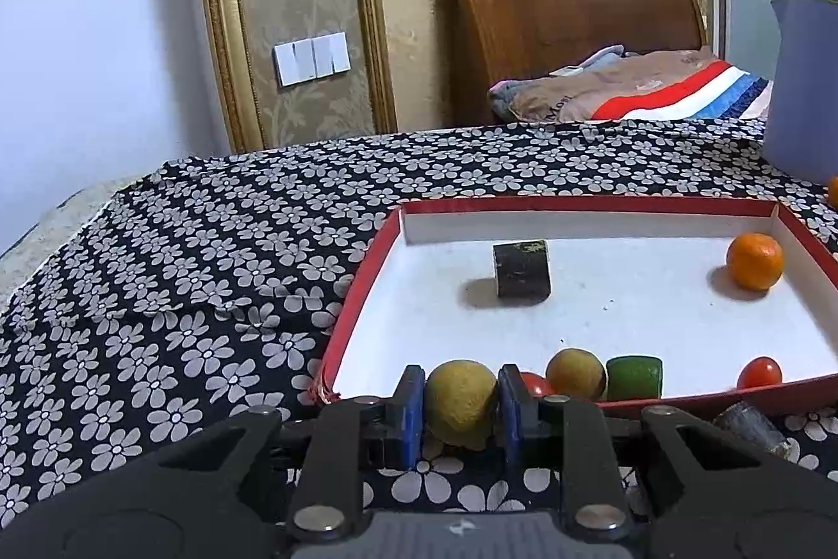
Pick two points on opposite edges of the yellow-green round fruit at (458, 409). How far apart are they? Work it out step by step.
Actual size ≈ 2.6 cm
Edge pixels: (456, 446), (463, 360)
Apparent size = √((463 − 456)² + (446 − 360)²) = 86 px
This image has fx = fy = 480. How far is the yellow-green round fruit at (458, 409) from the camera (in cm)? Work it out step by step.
Distance = focal length × actual size ÷ apparent size = 480 × 2.6 ÷ 86 = 14.5 cm
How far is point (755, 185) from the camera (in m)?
0.45
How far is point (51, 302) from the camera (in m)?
0.34
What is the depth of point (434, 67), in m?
1.23
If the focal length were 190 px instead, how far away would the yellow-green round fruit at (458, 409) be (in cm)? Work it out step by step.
Distance = focal length × actual size ÷ apparent size = 190 × 2.6 ÷ 86 = 5.7 cm
